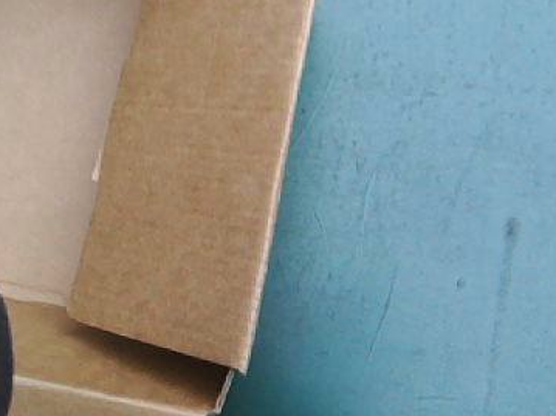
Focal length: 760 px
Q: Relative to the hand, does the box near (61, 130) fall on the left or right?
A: Left.
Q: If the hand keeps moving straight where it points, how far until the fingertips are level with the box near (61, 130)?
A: Roughly 26.0 cm.
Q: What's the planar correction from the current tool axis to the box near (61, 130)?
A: 11.7 cm to the left, 6.2 cm down.
